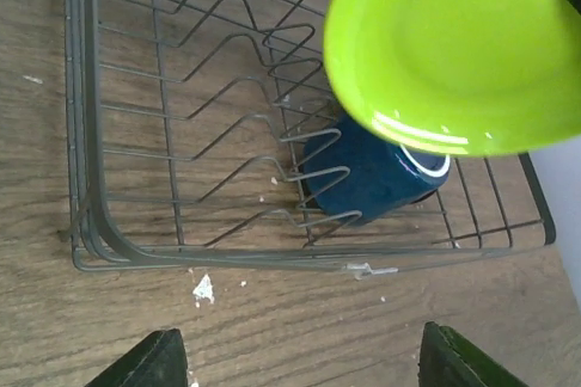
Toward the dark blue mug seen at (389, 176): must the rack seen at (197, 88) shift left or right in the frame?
right
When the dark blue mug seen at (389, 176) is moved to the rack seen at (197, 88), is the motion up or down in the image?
up
